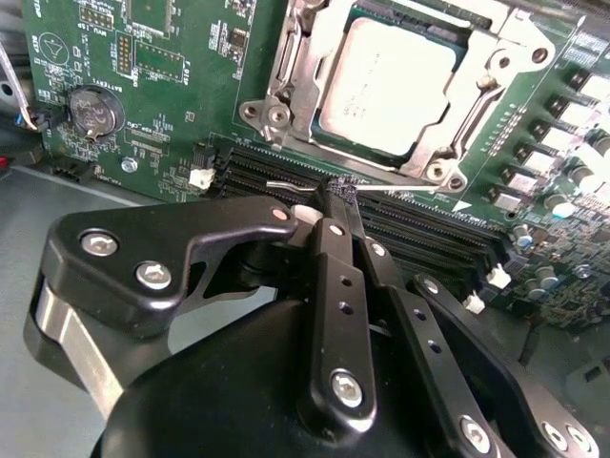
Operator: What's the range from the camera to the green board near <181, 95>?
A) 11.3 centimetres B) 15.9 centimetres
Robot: B
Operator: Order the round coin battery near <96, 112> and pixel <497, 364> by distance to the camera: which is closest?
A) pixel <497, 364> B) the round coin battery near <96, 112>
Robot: A
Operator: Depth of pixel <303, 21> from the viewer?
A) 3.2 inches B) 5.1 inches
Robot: B
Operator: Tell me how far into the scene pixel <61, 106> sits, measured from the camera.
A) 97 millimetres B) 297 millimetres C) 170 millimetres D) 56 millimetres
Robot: C
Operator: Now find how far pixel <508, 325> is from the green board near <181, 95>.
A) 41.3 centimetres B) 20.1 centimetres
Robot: B
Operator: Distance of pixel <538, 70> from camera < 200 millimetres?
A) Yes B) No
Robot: A
